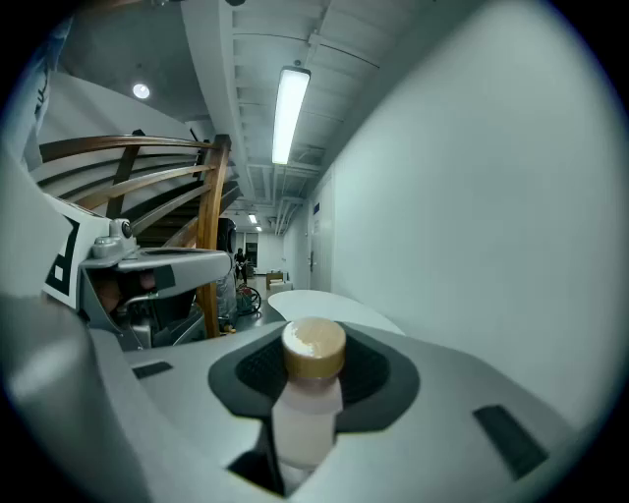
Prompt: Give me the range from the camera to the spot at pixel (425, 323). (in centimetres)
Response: roughly 41.3 centimetres

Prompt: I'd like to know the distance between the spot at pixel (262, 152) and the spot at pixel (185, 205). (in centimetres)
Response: roughly 96.9 centimetres

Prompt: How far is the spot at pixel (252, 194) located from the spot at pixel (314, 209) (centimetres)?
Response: roughly 113.7 centimetres

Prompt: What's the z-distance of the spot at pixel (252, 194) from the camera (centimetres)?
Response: roughly 215.0 centimetres

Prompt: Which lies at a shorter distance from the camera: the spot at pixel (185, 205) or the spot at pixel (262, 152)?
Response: the spot at pixel (185, 205)

